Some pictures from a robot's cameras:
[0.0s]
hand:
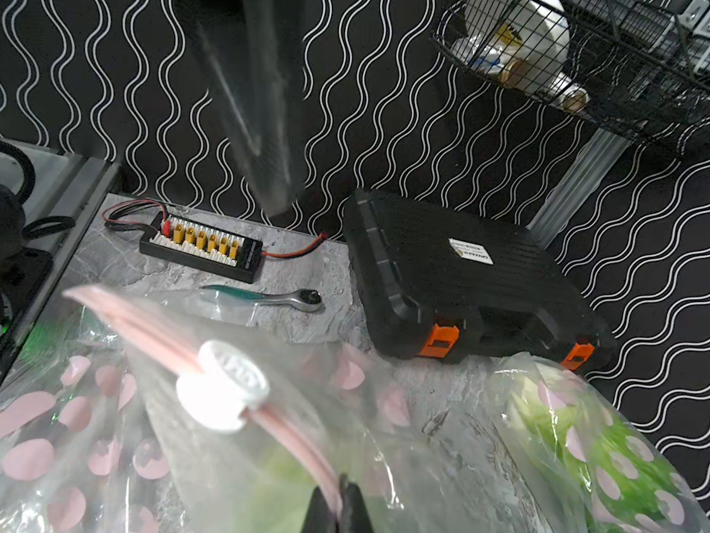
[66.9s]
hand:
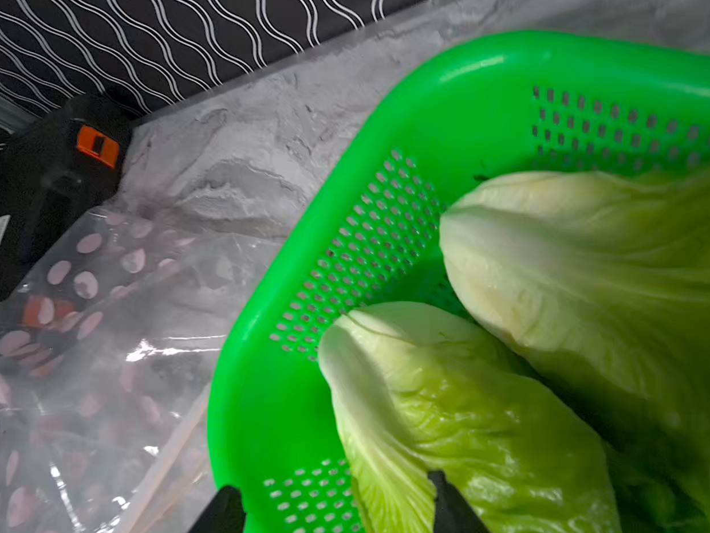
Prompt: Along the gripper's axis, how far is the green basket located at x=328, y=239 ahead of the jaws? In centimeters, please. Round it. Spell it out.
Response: Fifteen centimetres.

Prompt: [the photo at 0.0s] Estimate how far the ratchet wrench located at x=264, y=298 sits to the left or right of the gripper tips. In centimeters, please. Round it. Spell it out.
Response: Ten centimetres to the left.

